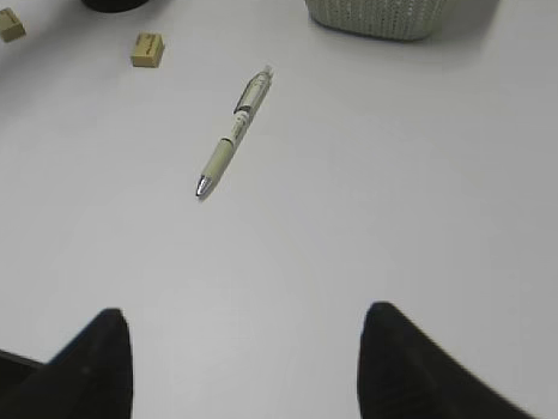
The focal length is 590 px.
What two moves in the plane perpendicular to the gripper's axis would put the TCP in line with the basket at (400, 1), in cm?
12.8 centimeters to the right, then 4.3 centimeters up
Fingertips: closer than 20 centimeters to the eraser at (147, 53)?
no
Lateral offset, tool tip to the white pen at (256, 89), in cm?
1.5 centimeters to the right
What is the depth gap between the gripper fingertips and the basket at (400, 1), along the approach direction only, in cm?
39.2 centimeters
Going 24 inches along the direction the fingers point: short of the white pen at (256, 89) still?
no
